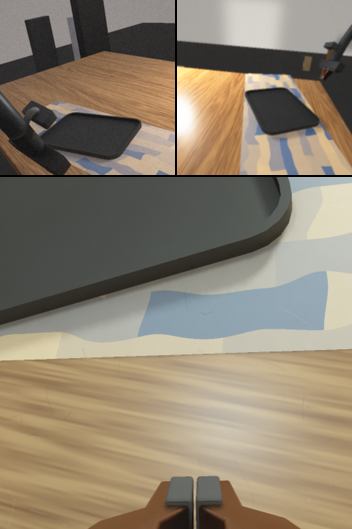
(1) I wonder if the spot at pixel (334, 366) is further away from the camera than the spot at pixel (207, 272). Write 1 for yes and 0 for no.
Solution: 0
(2) I wonder if the tray @ (61, 241) is further away from the camera than the spot at pixel (224, 456). Write 1 for yes and 0 for no.
Solution: 1
(3) I wonder if the spot at pixel (350, 324) is further away from the camera than the spot at pixel (331, 523). Write 1 for yes and 0 for no.
Solution: 1
(4) I wonder if the spot at pixel (4, 368) is further away from the camera than the spot at pixel (314, 497). Write 1 for yes and 0 for no.
Solution: 1
(5) How far is the tray @ (61, 241) from the spot at pixel (314, 497), in cm?
Solution: 21.6
(6) Length of the straight line joining the spot at pixel (350, 324) and the spot at pixel (4, 368), in cm?
Solution: 19.3
